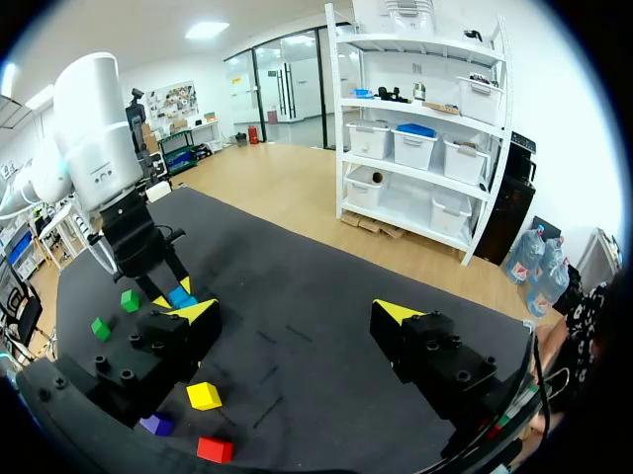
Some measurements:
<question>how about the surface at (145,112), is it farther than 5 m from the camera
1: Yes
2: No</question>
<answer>2: No</answer>
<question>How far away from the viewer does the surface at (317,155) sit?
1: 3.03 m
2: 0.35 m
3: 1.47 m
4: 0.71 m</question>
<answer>1: 3.03 m</answer>
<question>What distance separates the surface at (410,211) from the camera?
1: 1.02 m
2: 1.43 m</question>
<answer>2: 1.43 m</answer>
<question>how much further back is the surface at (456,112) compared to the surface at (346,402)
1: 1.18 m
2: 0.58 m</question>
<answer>2: 0.58 m</answer>
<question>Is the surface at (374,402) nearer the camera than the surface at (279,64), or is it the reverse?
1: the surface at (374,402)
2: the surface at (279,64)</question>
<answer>1: the surface at (374,402)</answer>
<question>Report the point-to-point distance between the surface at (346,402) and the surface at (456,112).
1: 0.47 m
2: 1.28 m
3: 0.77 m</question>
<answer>2: 1.28 m</answer>
